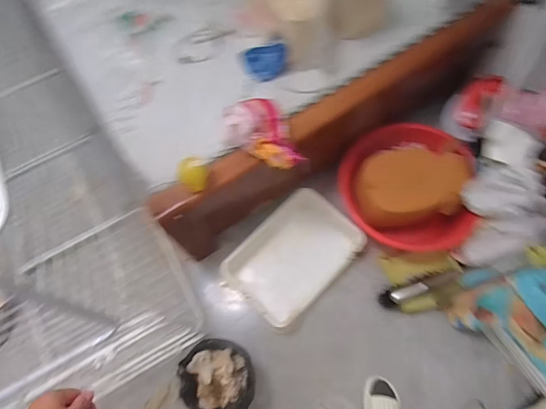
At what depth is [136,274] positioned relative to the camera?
154.9cm

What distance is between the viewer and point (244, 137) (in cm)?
113.8

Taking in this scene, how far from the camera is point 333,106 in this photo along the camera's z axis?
1.33 m

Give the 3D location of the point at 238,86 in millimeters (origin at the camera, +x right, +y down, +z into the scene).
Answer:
(-121, -411, 1295)

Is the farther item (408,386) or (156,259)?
(156,259)

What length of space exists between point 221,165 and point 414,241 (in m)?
0.86

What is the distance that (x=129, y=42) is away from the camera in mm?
1364

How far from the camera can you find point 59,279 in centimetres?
148.1

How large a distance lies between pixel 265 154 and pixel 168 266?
698 millimetres

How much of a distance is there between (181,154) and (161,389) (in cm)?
89.5

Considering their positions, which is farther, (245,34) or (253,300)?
(253,300)

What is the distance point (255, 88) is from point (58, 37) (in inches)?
29.22

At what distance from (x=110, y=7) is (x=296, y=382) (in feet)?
5.17

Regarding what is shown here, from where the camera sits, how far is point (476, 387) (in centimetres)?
134.6

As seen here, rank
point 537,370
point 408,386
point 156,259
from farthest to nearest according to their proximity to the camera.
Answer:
point 156,259, point 408,386, point 537,370

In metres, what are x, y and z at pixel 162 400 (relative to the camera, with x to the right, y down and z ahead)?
(-0.416, 0.738, 1.396)

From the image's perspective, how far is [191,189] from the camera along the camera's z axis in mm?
1165

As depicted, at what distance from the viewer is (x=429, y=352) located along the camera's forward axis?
1.39 meters

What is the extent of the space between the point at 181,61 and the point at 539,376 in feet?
5.38

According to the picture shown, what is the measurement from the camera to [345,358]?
1.40 metres

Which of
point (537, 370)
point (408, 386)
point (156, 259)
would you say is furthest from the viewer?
point (156, 259)

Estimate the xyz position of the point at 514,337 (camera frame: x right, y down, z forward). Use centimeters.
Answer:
(80.3, 44.2, 122.6)

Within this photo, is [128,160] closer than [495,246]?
Yes
